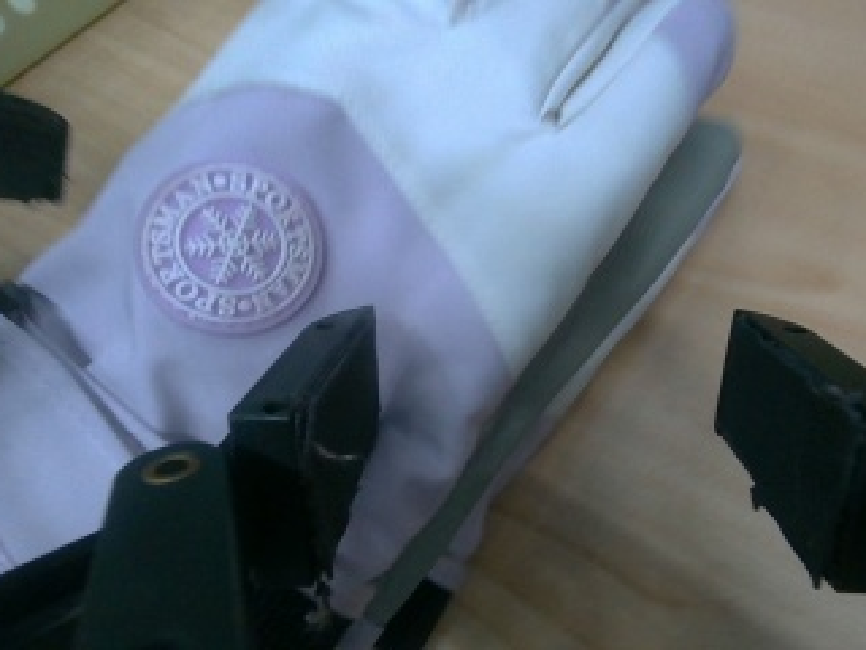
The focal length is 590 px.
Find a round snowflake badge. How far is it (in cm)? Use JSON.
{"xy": [231, 236], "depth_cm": 8.7}
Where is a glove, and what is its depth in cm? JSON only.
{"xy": [401, 158], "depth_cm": 9.4}
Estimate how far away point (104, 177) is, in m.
0.212
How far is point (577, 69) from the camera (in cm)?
10.1
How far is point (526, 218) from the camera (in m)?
0.093
